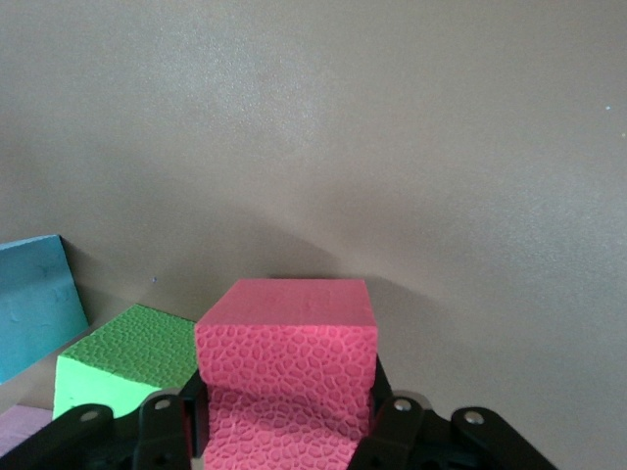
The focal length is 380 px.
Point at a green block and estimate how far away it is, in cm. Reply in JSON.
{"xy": [140, 354], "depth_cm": 18.2}
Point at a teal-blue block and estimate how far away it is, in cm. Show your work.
Position in the image: (42, 315)
Edge pixels: (44, 236), (44, 355)
Apparent size = 355 - 236 = 119 px
Physical size ≈ 6.4 cm
Depth = focal length · physical size / apparent size = 380 · 6.4 / 119 = 20.4 cm
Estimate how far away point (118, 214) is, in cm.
21.0
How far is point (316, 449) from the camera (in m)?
0.133
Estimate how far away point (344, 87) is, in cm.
18.3
